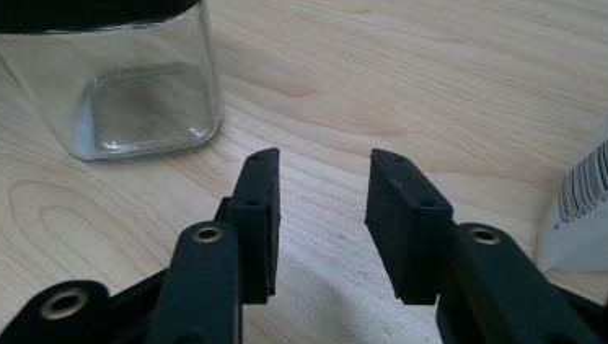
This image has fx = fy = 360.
Prompt: Estimate the distance between the camera and the point at (576, 33). [centimeters] Answer in JSON.
Response: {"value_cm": 24.3}

Prompt: Estimate the distance between the camera and the jar @ (114, 85). [centimeters] Answer in JSON.
Response: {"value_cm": 12.5}

Prompt: Estimate the distance between the camera and the pouch @ (603, 186). [centimeters] Answer in JSON.
Response: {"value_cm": 11.7}

Prompt: Estimate the distance between the camera and the point at (305, 10). [centimeters] Answer in JSON.
Response: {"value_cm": 24.6}

Prompt: Estimate the distance between the camera and the point at (517, 152). [centimeters] Answer in JSON.
Response: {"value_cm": 17.3}

Prompt: Estimate the distance between the camera and the point at (357, 207). [centimeters] Answer in JSON.
Response: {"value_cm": 15.0}

Prompt: For my depth test, please say which of the point at (147, 95) and the point at (261, 2) is the farther object. Answer in JSON.
Response: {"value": "point at (261, 2)"}

